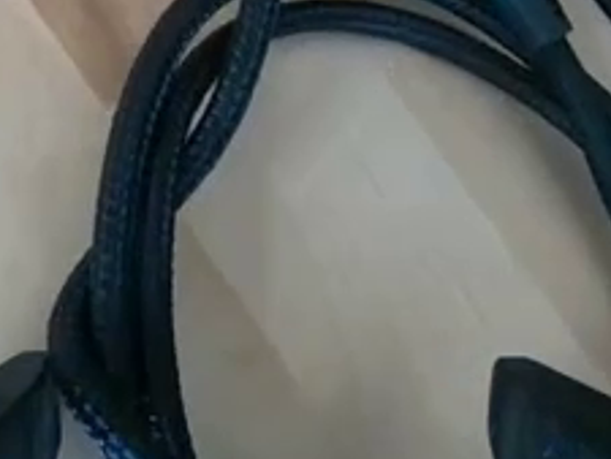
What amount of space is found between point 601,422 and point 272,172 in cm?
5.9

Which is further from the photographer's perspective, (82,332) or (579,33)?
(579,33)

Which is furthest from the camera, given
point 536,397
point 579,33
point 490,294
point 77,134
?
point 579,33

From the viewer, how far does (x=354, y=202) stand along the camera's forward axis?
0.436ft

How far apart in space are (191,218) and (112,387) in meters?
0.03

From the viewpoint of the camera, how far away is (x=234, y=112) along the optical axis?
0.12 m

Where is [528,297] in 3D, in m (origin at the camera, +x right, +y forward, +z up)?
(0.034, 0.140, -0.011)

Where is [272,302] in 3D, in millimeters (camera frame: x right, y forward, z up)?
(-5, 122, -10)

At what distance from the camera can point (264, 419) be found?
11.5 centimetres

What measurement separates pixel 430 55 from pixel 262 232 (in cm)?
4.5

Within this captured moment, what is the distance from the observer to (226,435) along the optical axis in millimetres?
113

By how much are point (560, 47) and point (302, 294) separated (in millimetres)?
59

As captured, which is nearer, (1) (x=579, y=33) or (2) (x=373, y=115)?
(2) (x=373, y=115)

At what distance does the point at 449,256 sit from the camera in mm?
137

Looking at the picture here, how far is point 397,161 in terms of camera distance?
0.14 m

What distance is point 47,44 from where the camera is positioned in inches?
4.70

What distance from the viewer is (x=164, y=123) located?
115 millimetres

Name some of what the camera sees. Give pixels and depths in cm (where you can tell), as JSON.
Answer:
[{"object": "doubled braided strands", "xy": [99, 351]}, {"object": "coil", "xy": [465, 308], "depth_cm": 13.5}]
